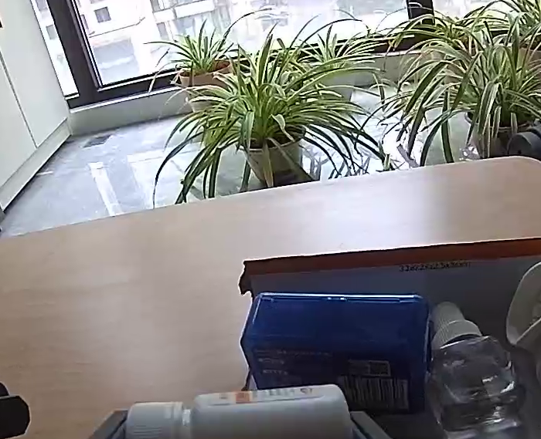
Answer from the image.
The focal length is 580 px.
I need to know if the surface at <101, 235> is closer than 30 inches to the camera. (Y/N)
Y
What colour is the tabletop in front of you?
The tabletop is a light wood brown.
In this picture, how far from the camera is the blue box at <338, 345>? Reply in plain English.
It's 9.7 inches away.
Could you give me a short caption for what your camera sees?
Tabletop items near potted plants
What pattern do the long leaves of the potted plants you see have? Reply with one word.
Striped
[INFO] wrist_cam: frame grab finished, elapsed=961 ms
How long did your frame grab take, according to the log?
961 ms
